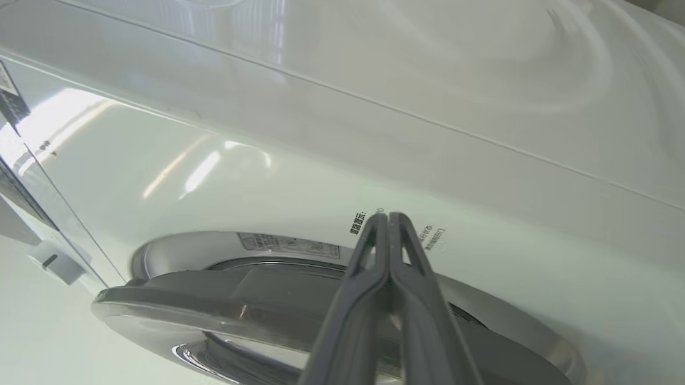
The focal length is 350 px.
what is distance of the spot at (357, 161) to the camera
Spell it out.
Fourteen centimetres
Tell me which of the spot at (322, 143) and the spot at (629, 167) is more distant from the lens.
The spot at (629, 167)
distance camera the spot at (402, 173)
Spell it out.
Fourteen centimetres
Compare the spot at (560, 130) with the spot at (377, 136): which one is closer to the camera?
The spot at (377, 136)
